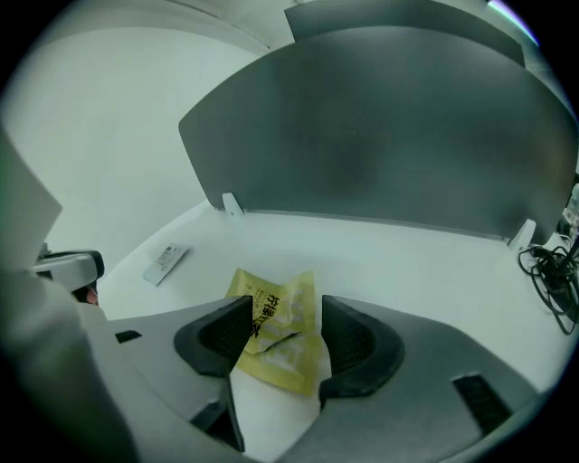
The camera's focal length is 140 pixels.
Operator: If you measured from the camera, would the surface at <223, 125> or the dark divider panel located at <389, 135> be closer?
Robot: dark divider panel located at <389, 135>
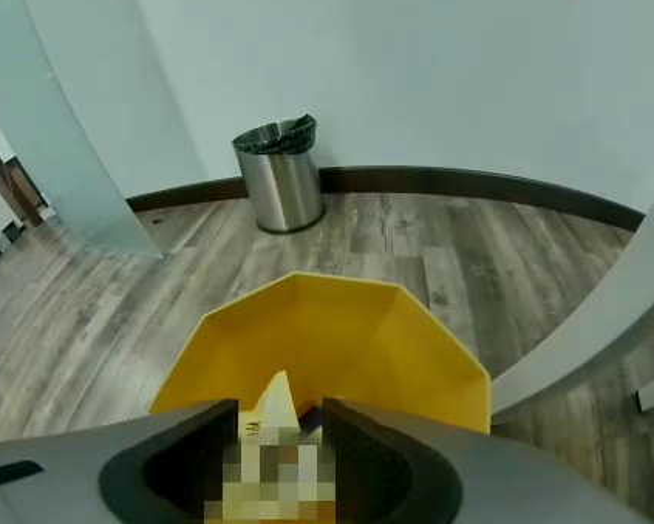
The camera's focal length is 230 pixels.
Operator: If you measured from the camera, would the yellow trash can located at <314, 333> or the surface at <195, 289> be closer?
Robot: yellow trash can located at <314, 333>
